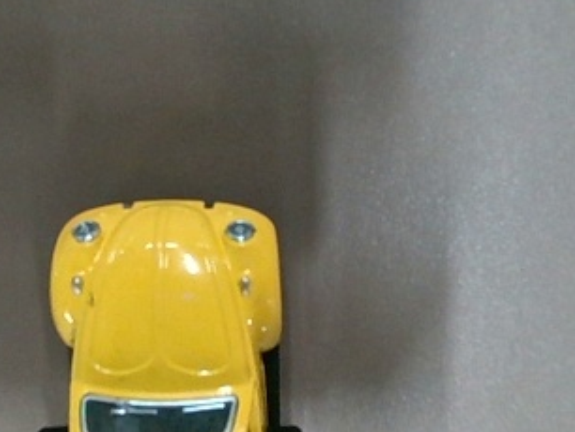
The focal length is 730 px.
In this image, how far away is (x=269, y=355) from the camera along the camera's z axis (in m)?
0.162

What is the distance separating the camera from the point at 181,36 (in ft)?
0.499

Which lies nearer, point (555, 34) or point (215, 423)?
point (215, 423)

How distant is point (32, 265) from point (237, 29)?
0.070 m

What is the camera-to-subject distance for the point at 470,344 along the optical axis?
0.542 ft

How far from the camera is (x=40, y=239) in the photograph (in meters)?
0.160

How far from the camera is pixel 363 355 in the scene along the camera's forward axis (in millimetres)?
165

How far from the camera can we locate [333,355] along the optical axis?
0.166m

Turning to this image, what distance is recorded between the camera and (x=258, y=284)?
0.144m

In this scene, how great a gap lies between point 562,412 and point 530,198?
0.161ft

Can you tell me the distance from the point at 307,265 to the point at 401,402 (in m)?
0.038

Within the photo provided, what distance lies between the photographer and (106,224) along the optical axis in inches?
5.58

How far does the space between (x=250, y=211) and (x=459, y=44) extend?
5.5cm

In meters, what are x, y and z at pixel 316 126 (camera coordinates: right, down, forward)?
(0.006, -0.019, 0.156)

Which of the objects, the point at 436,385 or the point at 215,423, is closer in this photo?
the point at 215,423

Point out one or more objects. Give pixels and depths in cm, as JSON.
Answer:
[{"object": "car", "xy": [164, 401], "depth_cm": 13.0}]

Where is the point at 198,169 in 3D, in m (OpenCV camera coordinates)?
(-0.020, -0.010, 0.157)
